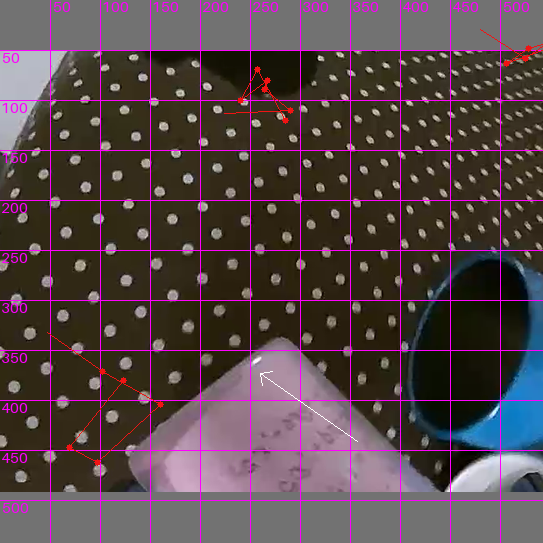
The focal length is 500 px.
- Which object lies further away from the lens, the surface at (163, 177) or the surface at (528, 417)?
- the surface at (163, 177)
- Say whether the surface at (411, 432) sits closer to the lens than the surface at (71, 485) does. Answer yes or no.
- no
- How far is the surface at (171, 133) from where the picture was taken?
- about 0.162 metres
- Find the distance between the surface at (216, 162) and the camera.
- about 0.164 metres
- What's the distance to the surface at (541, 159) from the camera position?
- about 0.234 metres
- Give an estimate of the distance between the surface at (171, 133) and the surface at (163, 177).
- about 0.017 metres
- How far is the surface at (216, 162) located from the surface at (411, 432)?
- about 0.113 metres
